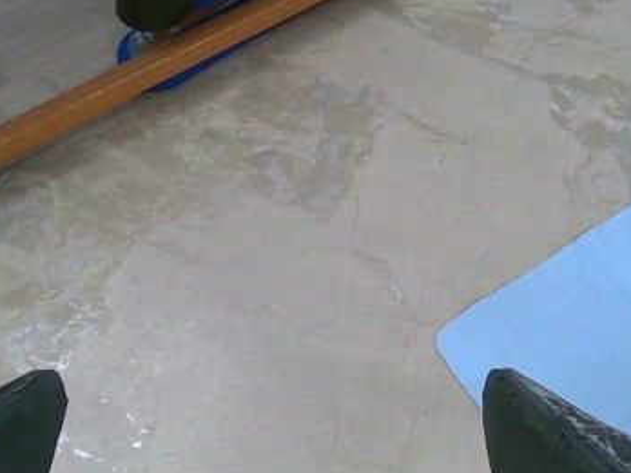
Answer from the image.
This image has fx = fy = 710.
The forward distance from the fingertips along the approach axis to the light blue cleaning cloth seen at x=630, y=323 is 10 centimetres.
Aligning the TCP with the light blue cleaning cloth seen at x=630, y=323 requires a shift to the right.
